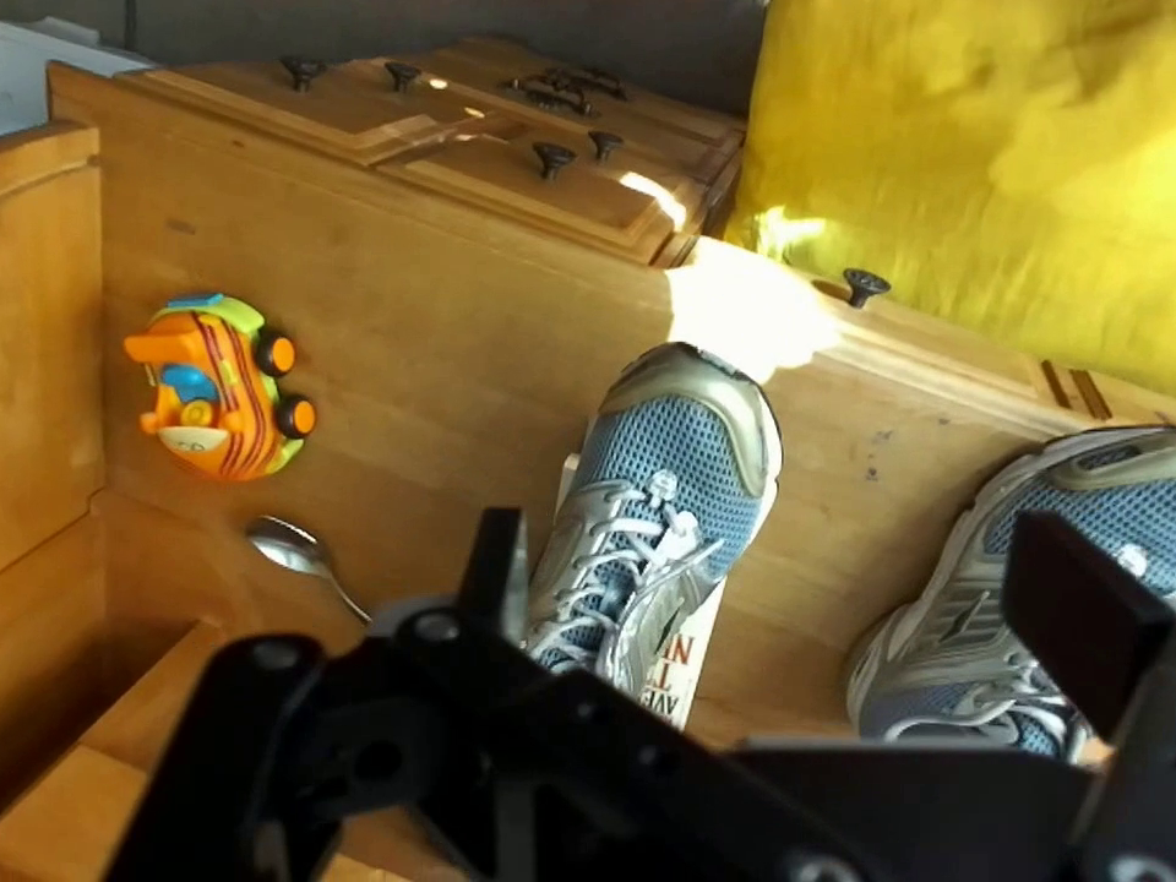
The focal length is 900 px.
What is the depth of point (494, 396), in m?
0.556
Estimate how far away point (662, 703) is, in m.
0.562
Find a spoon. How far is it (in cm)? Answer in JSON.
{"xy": [289, 544], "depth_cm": 63.2}
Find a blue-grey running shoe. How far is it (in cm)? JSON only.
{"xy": [660, 490], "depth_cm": 43.6}
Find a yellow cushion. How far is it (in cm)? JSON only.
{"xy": [1028, 184], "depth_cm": 62.0}
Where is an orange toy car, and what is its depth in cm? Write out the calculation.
Pixel: (226, 392)
Edges: (202, 295), (240, 480)
Size in the image = √((240 - 202)² + (480 - 295)²) = 189 px
Real size ≈ 11.6 cm
Depth = focal length × real size / size in the image = 900 × 11.6 / 189 = 55.2 cm
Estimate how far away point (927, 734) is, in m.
0.489
